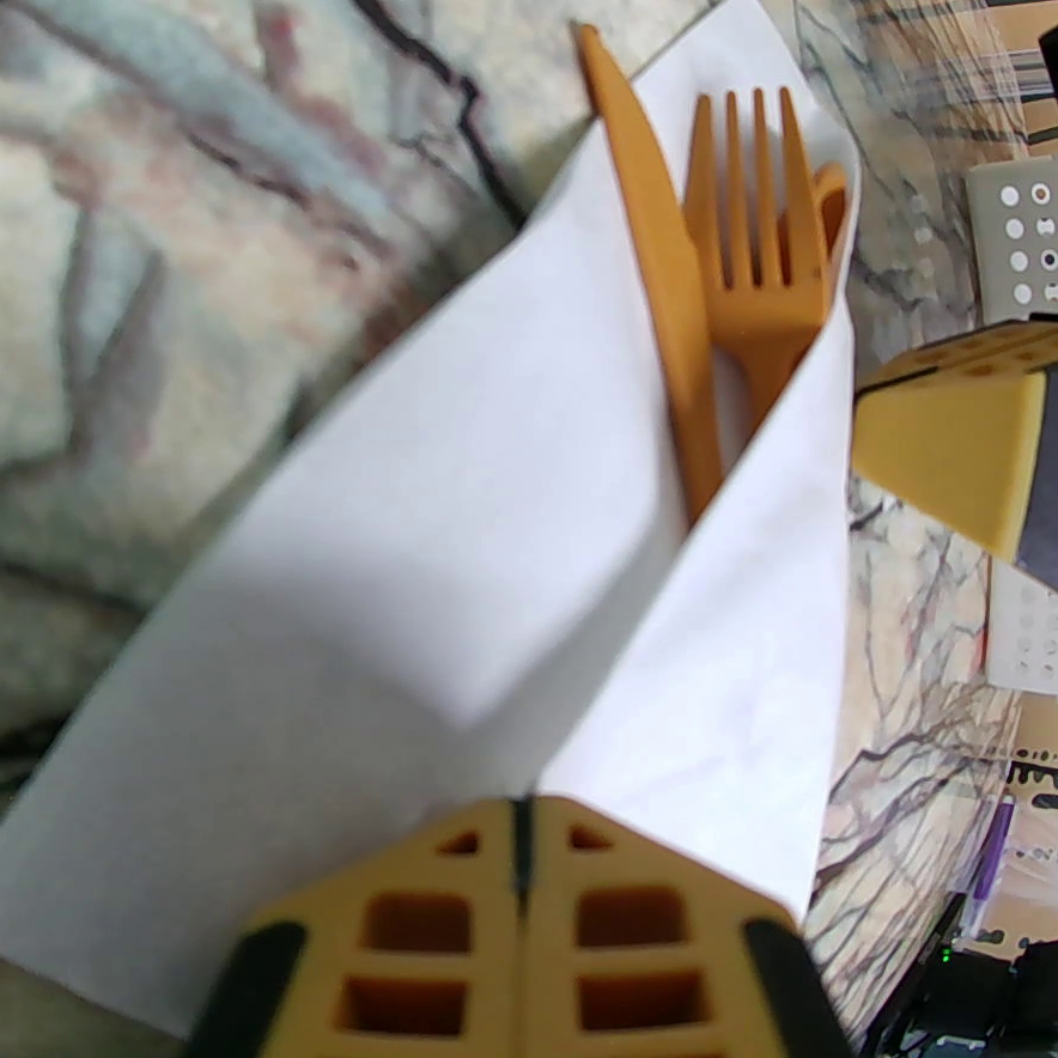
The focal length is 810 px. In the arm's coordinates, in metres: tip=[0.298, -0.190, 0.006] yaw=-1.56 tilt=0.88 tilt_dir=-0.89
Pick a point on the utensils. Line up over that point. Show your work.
Utensils: at (752, 253)
Where the gripper would land: (468, 798)
Offset right in the picture ≈ 0.050 m
Offset up in the picture ≈ 0.075 m
Picture right, in the arm's axes = (cos(yaw), sin(yaw)) = (cos(-1.56), sin(-1.56)) = (0.011, -1.000)
Picture up, in the arm's axes = (-sin(yaw), cos(yaw)) = (1.000, 0.011)
Move = offset right × picture right + offset up × picture up = 0.050 × (0.011, -1.000) + 0.075 × (1.000, 0.011) = (0.076, -0.049) m
Goal = tip + move = (0.298, -0.190) + (0.076, -0.049) = (0.374, -0.239) m
Distance to move = √(0.076² + (-0.049)²) = 0.090 m
Lined up before moving (within 0.02 m)? 0.090 ≥ 0.02, so no
